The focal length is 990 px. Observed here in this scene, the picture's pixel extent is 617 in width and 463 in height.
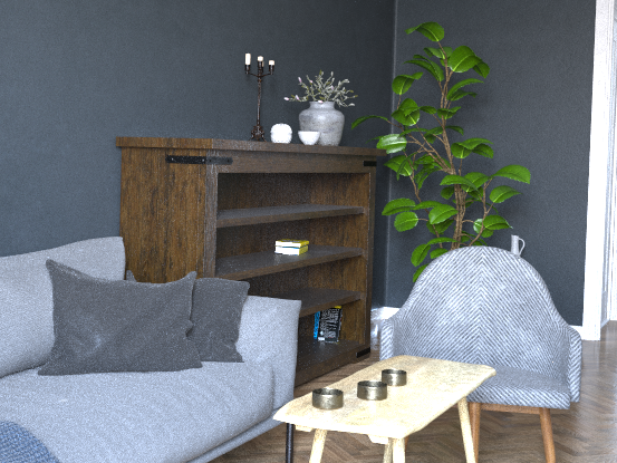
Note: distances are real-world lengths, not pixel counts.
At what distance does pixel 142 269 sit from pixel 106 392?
1165mm

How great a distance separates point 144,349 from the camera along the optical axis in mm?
3066

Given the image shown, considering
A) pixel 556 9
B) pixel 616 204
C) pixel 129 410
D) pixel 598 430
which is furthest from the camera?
pixel 616 204

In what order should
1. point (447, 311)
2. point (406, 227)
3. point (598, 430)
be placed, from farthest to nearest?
1. point (406, 227)
2. point (598, 430)
3. point (447, 311)

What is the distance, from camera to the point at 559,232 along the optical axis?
646 cm

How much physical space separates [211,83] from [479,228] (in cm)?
186

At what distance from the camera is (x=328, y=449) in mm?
3810

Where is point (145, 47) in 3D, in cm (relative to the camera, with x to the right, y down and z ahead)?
(-69, -78, 415)

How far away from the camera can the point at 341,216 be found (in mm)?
5578

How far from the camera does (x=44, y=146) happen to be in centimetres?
360

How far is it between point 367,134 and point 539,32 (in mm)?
1297

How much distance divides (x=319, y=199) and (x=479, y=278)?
7.24ft

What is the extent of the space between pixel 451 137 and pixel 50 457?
483cm

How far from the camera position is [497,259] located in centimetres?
351

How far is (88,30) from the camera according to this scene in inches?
149

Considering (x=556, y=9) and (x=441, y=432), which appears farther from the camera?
(x=556, y=9)

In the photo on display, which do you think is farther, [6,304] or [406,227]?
[406,227]

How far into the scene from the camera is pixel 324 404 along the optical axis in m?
2.23

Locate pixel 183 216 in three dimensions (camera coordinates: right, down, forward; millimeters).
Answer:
(-494, -58, 3900)

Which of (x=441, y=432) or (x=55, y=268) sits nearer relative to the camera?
(x=55, y=268)

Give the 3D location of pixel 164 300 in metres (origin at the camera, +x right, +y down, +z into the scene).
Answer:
(-0.46, 0.22, 3.16)

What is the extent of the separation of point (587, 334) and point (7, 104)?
425cm

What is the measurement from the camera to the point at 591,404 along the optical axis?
184 inches
